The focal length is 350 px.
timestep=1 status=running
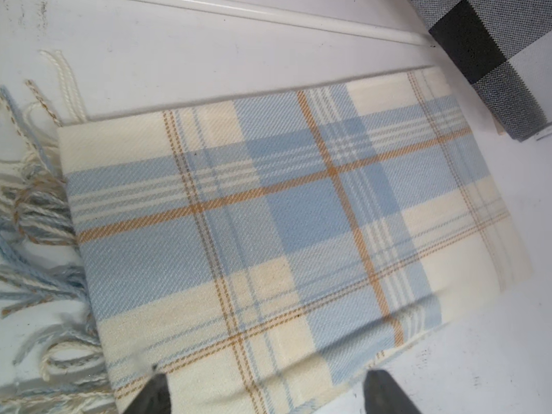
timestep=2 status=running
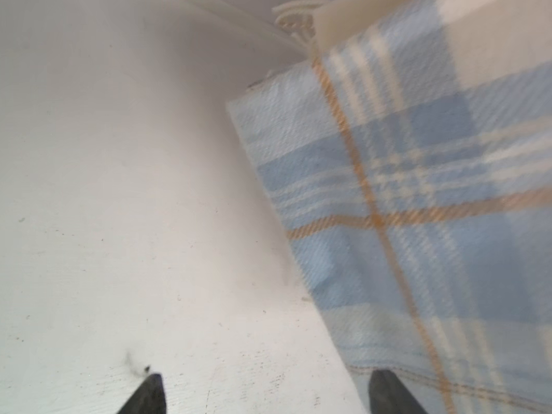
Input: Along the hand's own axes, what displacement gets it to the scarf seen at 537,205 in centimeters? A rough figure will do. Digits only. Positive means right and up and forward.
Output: (+8, +3, +3)
